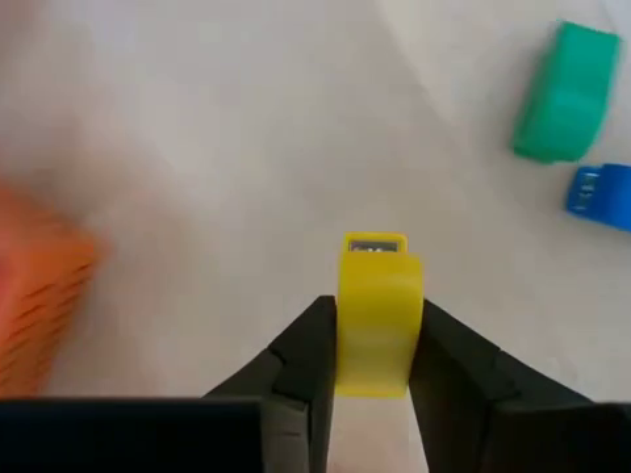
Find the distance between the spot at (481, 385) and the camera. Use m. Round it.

0.06

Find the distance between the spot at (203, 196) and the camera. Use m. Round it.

0.16

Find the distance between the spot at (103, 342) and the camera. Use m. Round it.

0.17

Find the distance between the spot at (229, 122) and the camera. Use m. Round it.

0.15

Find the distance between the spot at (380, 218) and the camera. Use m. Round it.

0.15

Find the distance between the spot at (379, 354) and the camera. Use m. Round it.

0.09

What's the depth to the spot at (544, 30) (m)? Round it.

0.13

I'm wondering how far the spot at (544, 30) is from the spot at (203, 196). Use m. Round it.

0.13

